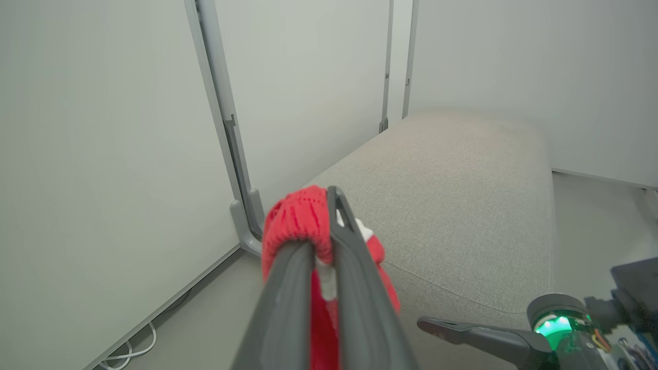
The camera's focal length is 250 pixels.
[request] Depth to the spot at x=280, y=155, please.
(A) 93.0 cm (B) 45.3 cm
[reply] A
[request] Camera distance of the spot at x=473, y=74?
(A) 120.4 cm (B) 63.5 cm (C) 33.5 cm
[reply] A
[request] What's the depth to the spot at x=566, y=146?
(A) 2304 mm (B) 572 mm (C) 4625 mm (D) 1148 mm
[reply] D
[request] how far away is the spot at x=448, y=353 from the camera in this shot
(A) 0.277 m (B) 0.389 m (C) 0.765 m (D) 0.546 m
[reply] B
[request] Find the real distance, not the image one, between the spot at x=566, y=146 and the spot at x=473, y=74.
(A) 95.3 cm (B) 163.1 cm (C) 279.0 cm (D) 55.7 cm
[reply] D
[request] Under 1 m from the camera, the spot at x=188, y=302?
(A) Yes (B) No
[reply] A
